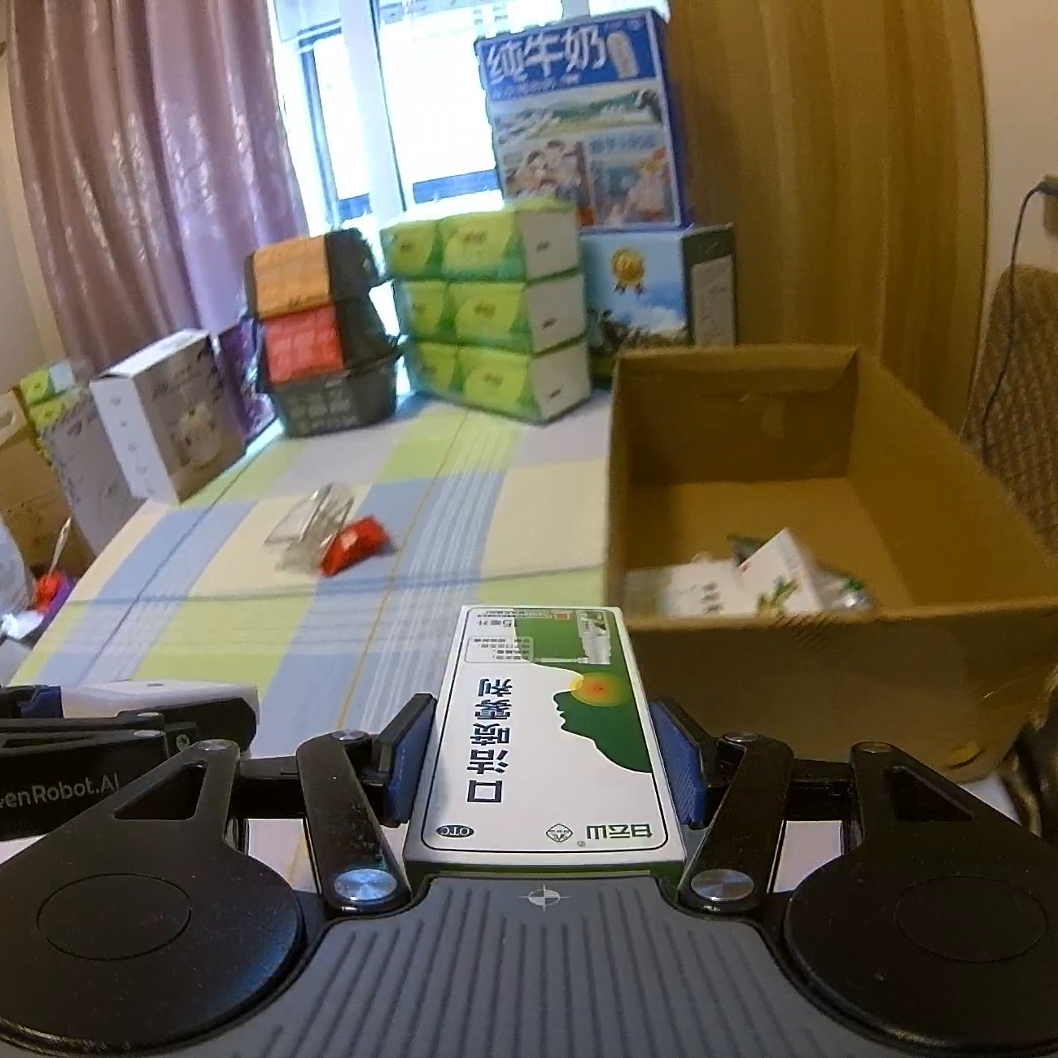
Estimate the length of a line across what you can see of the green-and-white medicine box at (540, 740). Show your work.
Actual size: about 4.4 cm
Edges: (431, 740), (656, 742)
Size in pixels = sqrt((656 - 431)^2 + (742 - 740)^2) = 225 px
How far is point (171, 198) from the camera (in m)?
1.267
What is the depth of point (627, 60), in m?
0.499
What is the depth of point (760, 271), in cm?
73.8
